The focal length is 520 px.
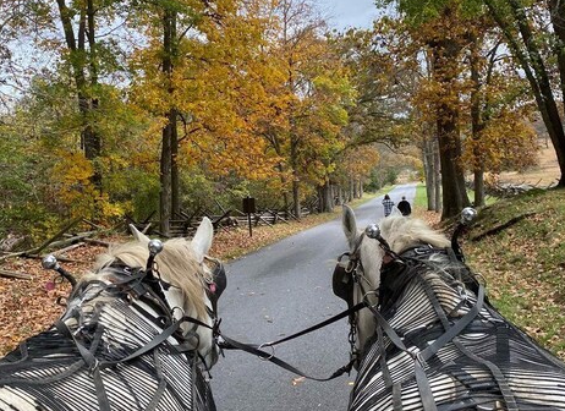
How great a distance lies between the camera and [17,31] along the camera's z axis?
1043 cm

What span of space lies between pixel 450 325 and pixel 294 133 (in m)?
25.9

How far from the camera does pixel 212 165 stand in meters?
16.4

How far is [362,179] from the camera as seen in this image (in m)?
54.9

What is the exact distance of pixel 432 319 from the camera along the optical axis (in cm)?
230

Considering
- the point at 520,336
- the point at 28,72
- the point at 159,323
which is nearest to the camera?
the point at 520,336

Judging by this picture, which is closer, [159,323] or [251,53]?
[159,323]

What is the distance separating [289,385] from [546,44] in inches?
422

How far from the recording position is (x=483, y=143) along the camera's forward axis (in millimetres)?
15016

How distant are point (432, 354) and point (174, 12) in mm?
12058

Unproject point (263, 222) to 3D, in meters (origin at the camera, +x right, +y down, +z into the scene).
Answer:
(-0.98, 0.89, 27.25)

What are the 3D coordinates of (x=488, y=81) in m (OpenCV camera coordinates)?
(5.90, -3.53, 15.00)

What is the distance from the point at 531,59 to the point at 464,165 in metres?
3.96

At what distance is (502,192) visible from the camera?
27.0 meters

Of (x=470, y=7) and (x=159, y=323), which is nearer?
(x=159, y=323)

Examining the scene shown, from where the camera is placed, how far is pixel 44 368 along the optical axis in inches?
72.8

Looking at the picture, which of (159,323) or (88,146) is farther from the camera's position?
(88,146)

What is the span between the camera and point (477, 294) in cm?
242

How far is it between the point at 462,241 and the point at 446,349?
11.6m

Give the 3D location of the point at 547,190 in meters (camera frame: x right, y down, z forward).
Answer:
(7.07, -0.40, 13.83)

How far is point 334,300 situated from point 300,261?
457cm

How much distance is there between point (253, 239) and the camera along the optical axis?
19.0m

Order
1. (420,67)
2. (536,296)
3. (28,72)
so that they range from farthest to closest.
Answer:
(420,67), (28,72), (536,296)
